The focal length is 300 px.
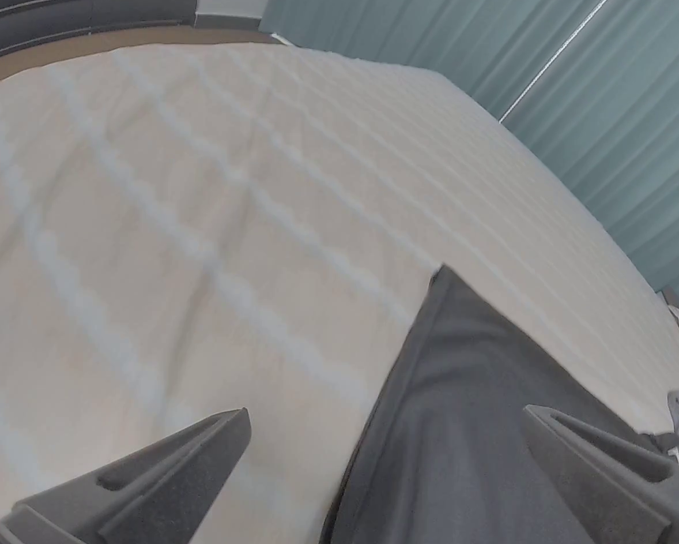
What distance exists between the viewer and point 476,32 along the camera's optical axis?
41.12 inches

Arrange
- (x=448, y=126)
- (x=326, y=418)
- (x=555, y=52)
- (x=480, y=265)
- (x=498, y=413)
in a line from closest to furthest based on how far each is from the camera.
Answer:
(x=326, y=418)
(x=498, y=413)
(x=480, y=265)
(x=448, y=126)
(x=555, y=52)

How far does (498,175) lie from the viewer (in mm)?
553

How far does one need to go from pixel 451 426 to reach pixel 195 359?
0.170 metres

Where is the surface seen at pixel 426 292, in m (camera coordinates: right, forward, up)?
(0.076, 0.255, -0.018)

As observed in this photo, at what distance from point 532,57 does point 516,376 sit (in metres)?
1.444

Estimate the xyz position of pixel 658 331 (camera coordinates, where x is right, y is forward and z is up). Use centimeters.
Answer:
(95.2, 58.2, -18.8)

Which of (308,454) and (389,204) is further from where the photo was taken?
(389,204)

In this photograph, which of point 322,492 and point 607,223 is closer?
point 322,492

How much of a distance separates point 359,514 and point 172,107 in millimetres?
356

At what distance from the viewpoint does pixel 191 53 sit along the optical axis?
1.065ft

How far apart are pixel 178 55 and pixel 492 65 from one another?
136.6 centimetres

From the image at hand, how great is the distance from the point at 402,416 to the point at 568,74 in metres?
1.522

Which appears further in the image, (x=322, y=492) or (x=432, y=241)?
(x=432, y=241)

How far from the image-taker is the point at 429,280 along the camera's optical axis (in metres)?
0.266

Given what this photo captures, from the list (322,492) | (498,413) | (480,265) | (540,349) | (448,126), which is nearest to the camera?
(322,492)

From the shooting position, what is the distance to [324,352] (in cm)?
18.7

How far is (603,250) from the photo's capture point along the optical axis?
69.9cm

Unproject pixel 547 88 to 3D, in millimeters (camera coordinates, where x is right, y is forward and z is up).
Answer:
(897, 996, 831)

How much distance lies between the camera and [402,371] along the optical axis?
0.196 m

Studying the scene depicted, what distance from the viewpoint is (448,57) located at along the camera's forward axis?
118.1 cm

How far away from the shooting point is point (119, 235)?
172 millimetres
